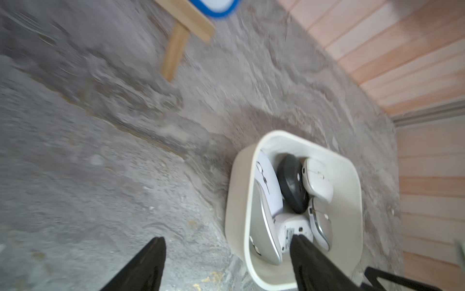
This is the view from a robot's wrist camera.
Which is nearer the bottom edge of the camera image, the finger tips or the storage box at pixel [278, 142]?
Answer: the finger tips
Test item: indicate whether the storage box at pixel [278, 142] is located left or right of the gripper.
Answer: right
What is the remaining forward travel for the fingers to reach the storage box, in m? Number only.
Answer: 0.145
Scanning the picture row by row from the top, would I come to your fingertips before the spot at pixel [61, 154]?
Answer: no
